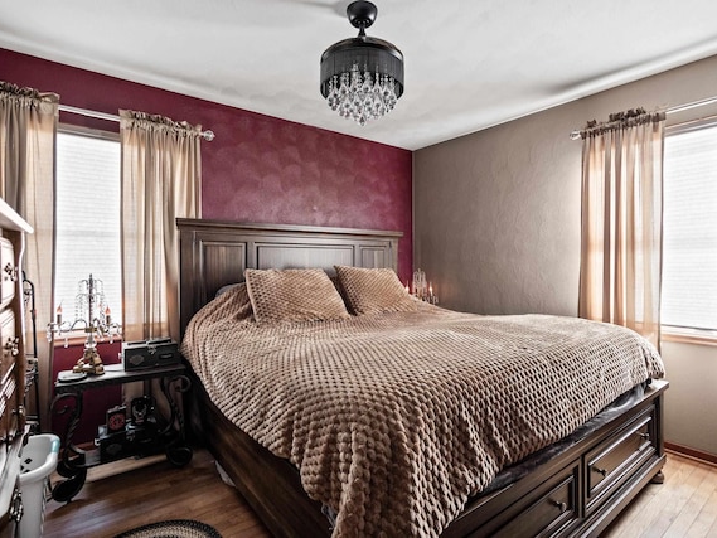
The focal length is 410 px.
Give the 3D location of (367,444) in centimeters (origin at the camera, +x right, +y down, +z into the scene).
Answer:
(2, 46, 108)

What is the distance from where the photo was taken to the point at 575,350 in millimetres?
1786

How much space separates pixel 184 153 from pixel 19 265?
1.73 meters

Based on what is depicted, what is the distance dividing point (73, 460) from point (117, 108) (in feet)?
7.12

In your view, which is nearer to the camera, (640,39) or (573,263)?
(640,39)

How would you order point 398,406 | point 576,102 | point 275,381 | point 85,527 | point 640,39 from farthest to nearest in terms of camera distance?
1. point 576,102
2. point 640,39
3. point 85,527
4. point 275,381
5. point 398,406

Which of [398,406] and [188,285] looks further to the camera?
[188,285]

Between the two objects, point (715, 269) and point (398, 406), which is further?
point (715, 269)

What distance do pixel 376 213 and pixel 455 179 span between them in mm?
858

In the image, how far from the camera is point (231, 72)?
2727 mm

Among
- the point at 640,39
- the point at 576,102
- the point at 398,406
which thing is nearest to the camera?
the point at 398,406

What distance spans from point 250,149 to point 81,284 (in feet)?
5.21

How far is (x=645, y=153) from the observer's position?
270 cm

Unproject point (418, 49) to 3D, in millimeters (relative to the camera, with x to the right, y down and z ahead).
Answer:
(360, -1306, 2442)

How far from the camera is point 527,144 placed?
3478 mm

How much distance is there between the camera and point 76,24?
2.16 meters

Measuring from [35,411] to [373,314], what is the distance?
6.93 ft

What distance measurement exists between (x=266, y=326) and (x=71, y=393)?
1.02m

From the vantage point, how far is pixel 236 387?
1.71m

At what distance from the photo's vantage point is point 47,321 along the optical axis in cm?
243

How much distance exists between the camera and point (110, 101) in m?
2.71

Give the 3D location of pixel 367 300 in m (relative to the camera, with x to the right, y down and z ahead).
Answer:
(0.06, 0.23, 2.99)

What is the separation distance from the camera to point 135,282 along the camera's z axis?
107 inches
